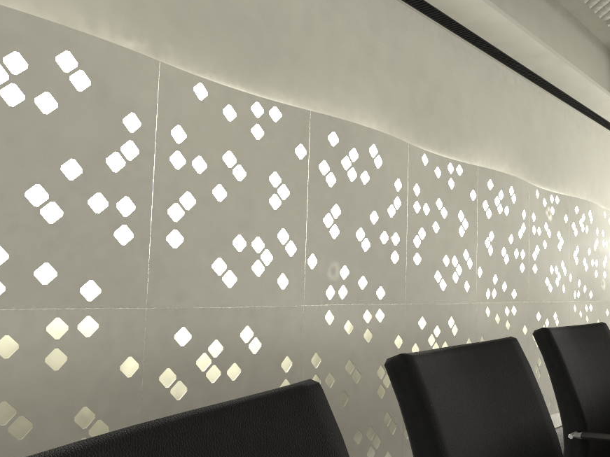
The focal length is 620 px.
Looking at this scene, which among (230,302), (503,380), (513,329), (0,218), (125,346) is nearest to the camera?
(503,380)

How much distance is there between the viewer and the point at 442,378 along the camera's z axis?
0.85 meters

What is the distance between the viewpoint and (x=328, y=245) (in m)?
2.14

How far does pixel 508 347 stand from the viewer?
106 centimetres

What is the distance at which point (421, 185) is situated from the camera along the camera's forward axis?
2594 mm

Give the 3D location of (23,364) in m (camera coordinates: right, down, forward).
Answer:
(-0.62, 0.30, 1.38)

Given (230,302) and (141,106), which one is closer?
(141,106)

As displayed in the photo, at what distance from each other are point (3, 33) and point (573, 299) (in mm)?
3556

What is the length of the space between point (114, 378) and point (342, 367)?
0.89 meters

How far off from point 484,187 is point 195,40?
1703 mm

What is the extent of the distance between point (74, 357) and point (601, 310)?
377 cm

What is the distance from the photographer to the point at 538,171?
364cm

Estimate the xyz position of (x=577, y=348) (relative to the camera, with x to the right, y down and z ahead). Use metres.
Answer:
(0.66, 0.29, 1.49)

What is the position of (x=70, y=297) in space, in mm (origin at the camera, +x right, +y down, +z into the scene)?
(-553, 163, 1469)

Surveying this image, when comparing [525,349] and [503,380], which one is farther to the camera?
[525,349]

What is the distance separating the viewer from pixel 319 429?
1.74 feet

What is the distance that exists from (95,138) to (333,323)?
3.44 feet

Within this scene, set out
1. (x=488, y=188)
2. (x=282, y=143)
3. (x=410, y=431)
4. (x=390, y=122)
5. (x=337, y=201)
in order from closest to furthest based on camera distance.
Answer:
1. (x=410, y=431)
2. (x=282, y=143)
3. (x=337, y=201)
4. (x=390, y=122)
5. (x=488, y=188)

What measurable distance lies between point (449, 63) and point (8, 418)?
92.6 inches

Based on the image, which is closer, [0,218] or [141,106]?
[0,218]

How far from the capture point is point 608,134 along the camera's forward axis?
4.64 metres

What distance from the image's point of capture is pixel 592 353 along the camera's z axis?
1.54 meters

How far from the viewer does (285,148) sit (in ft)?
6.57
